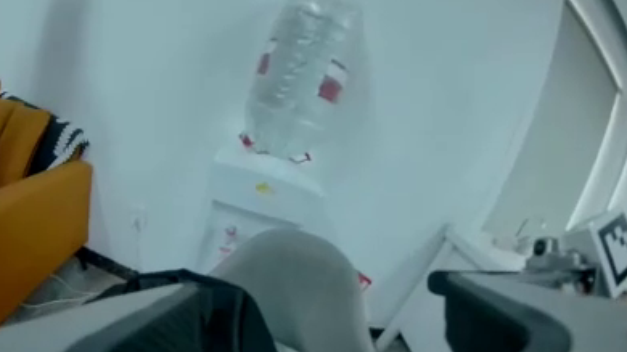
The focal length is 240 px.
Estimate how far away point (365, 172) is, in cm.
93.3
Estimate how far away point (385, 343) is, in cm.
120.7
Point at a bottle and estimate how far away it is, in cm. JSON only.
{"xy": [301, 79], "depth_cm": 57.8}
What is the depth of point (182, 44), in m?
0.704
